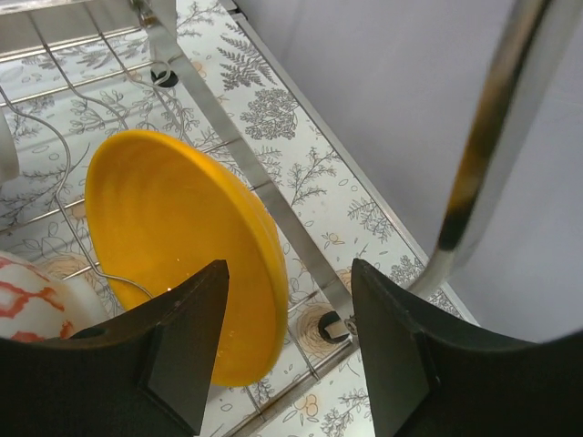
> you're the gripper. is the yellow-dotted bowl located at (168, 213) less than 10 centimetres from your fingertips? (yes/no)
yes
